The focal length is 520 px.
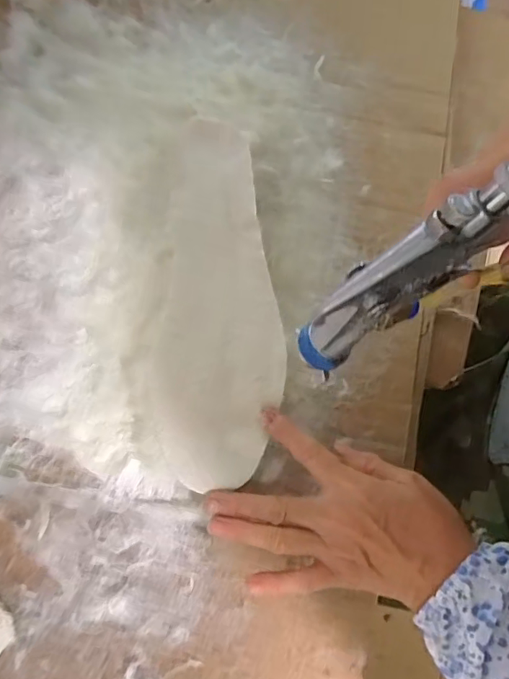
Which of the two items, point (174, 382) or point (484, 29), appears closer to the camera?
point (174, 382)

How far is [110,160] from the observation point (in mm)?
419

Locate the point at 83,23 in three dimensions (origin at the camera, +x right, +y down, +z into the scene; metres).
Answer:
(-0.142, -0.263, 0.437)

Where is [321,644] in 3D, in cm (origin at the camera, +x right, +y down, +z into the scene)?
(4.9, 22.4, 38.6)

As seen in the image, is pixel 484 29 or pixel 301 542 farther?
pixel 484 29

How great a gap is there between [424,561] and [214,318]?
8.12 inches

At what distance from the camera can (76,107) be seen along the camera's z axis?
427 millimetres

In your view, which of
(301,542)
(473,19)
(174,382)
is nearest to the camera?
(301,542)

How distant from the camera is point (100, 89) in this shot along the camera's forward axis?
1.418ft

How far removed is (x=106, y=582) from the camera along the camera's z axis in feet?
1.265

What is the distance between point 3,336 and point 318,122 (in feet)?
0.978

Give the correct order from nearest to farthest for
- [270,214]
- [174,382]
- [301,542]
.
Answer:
1. [301,542]
2. [174,382]
3. [270,214]

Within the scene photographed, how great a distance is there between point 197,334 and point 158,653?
9.13 inches

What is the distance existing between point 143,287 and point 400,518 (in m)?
0.237

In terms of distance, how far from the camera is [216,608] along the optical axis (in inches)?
15.15

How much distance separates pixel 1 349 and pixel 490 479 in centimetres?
38.0

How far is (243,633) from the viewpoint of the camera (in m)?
0.383

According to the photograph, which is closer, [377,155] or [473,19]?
[377,155]

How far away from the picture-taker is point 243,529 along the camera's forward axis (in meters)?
0.345

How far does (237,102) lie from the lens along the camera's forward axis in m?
0.429

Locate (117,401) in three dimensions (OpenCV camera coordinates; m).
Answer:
(-0.099, 0.045, 0.380)

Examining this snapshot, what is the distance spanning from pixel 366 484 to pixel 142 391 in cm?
16.6

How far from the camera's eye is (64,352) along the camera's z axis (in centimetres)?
38.7
